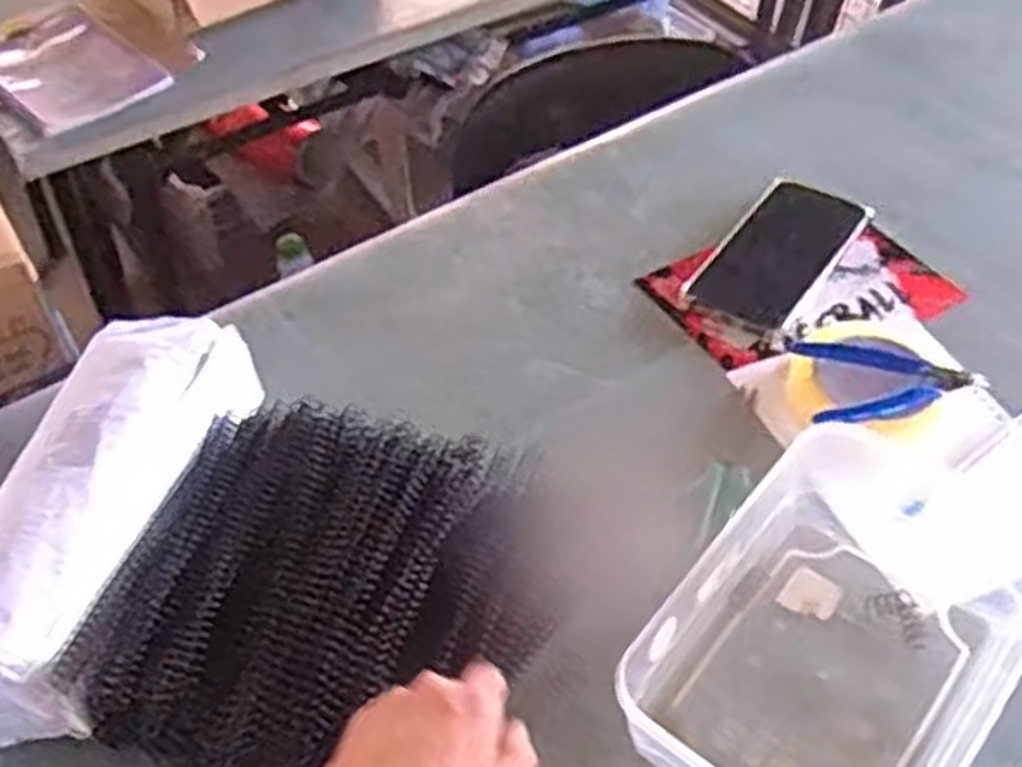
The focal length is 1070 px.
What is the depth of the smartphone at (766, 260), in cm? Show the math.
Edges: (826, 191), (726, 325)
True size across the view ≈ 12.3 cm
Apparent size = √((826 − 726)² + (325 − 191)²) = 167 px
Distance = focal length × true size ÷ apparent size = 1070 × 12.3 ÷ 167 = 78.8 cm
